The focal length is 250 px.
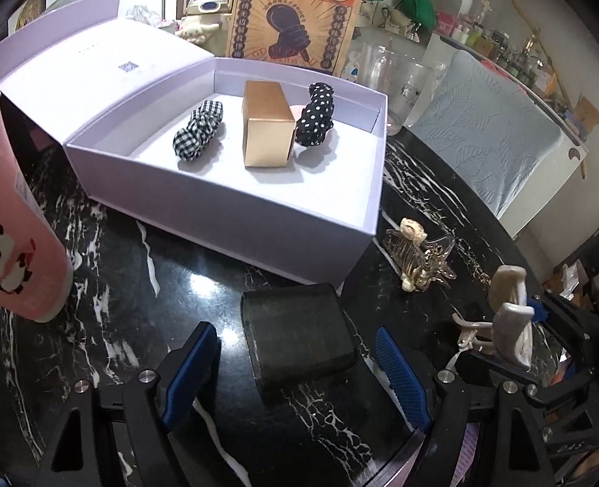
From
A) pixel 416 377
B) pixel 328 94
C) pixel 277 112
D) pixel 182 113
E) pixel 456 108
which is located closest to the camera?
pixel 416 377

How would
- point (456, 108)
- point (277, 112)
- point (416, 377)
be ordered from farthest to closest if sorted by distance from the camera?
point (456, 108) → point (277, 112) → point (416, 377)

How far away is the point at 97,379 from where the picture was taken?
0.291 ft

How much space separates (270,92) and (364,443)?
27.0 cm

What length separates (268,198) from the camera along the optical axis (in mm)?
103

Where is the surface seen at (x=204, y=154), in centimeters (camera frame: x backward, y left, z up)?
(-19.8, 8.3, 7.9)

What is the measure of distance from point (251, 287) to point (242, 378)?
0.173 ft

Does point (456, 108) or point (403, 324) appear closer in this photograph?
point (403, 324)

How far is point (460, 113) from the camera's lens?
0.582m

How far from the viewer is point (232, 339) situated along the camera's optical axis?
4.79 inches

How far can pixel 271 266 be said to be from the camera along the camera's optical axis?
0.145 metres

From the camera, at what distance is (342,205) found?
0.187 metres

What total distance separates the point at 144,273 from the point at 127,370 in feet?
0.200

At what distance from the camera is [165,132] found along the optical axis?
0.212 m

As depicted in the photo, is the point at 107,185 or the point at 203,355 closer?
the point at 203,355

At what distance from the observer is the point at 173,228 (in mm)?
149

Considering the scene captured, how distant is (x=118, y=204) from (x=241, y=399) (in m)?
0.158

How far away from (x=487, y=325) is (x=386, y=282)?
76mm

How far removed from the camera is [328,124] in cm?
20.0

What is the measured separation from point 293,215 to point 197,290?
0.074m

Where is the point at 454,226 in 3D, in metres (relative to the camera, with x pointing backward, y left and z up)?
(-0.209, -0.152, 0.019)

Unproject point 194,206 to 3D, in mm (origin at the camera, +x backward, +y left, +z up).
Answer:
(-122, 55, 20)
